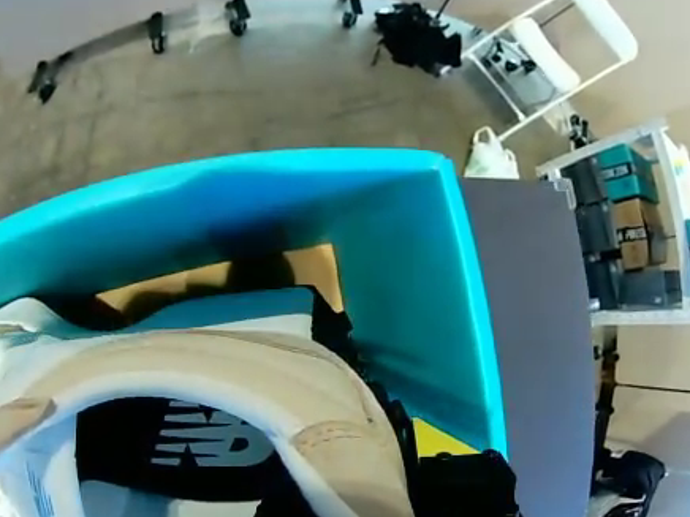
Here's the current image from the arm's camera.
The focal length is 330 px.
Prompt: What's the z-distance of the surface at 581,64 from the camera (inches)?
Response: The camera is 48.7 in from the surface at 581,64.

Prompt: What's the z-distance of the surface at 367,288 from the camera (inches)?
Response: The camera is 7.3 in from the surface at 367,288.

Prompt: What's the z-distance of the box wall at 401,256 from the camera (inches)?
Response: The camera is 5.7 in from the box wall at 401,256.

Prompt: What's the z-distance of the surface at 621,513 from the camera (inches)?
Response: The camera is 23.8 in from the surface at 621,513.

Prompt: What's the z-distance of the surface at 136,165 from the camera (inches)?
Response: The camera is 34.8 in from the surface at 136,165.

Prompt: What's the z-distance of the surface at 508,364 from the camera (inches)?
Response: The camera is 11.2 in from the surface at 508,364.

